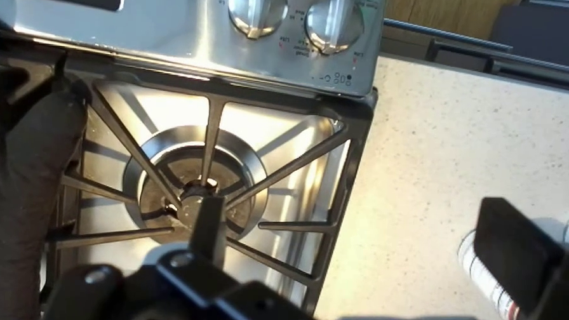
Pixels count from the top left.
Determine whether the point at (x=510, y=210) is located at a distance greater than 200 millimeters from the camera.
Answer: No.
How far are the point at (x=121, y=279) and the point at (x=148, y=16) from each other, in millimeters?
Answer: About 322 millimeters apart.
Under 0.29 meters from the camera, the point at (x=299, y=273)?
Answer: No.
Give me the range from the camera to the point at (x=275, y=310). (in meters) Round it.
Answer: Depth: 0.09 meters.
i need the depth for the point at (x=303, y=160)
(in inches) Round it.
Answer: About 17 inches from the camera.
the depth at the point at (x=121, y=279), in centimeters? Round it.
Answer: 11 centimeters, roughly.
